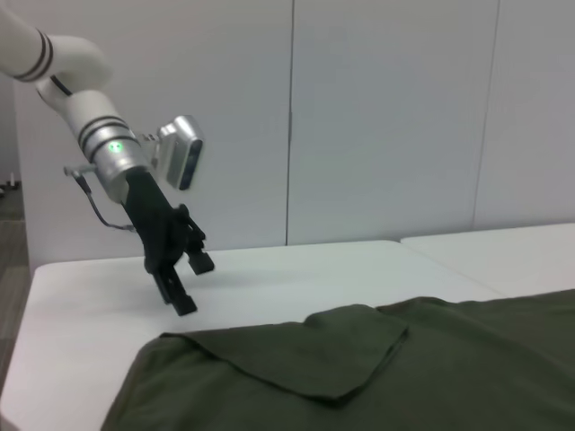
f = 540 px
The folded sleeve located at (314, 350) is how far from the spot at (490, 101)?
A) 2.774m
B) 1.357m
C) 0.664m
C
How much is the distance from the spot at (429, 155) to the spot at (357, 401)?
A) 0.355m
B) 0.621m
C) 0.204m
B
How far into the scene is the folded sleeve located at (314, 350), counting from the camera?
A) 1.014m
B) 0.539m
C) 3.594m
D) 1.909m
B
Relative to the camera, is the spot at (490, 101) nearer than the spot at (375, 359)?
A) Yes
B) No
B
